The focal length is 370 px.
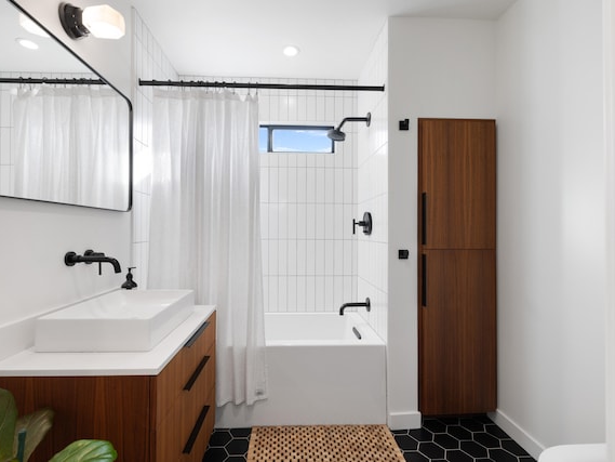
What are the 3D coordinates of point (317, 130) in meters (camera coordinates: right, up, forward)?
(0.09, 0.92, 3.40)

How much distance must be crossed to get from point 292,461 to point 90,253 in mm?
1426

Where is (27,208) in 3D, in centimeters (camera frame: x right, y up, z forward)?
(-100, 8, 130)

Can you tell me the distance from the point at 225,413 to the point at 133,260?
3.53 ft

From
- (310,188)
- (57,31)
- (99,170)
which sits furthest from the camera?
(310,188)

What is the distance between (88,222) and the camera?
1.67 m

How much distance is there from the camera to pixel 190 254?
7.10ft

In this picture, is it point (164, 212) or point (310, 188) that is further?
point (310, 188)

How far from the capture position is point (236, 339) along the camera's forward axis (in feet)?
7.19

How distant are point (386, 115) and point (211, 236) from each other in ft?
4.27

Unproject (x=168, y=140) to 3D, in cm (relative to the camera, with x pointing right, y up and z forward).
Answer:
(-83, 54, 217)

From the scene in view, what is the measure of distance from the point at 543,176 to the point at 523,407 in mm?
1257

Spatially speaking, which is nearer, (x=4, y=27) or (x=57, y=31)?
(x=4, y=27)

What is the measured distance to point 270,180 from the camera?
10.9ft

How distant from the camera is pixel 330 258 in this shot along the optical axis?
3.36 m

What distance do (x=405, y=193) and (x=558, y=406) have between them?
1.32m

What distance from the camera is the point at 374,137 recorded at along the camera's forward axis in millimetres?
2656

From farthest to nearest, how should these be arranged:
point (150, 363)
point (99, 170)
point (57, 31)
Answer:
1. point (99, 170)
2. point (57, 31)
3. point (150, 363)

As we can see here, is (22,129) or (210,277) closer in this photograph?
(22,129)

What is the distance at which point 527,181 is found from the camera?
203cm

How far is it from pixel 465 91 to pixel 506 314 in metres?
1.38

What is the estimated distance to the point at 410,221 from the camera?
2278mm

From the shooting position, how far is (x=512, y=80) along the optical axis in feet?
7.15
